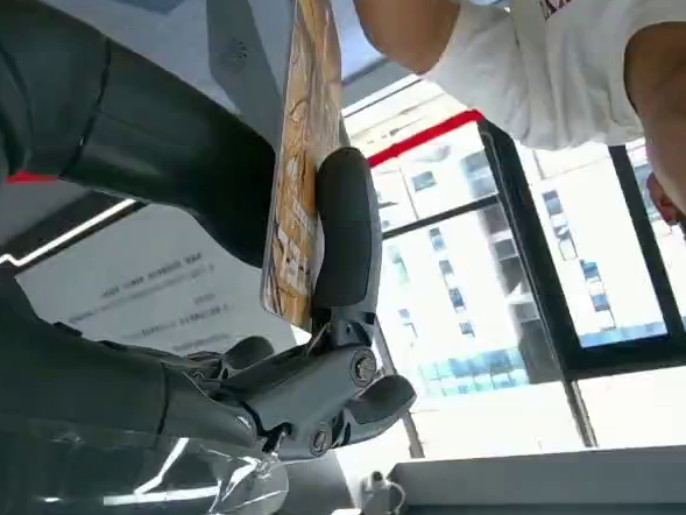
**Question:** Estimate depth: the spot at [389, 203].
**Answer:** Depth: 384.9 centimetres.

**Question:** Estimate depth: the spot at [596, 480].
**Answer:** Depth: 302.3 centimetres.

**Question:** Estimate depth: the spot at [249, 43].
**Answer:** Depth: 131.6 centimetres.

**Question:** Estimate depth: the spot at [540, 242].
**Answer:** Depth: 328.6 centimetres.

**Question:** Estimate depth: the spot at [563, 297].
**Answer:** Depth: 329.1 centimetres.

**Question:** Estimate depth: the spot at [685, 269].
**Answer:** Depth: 292.8 centimetres.

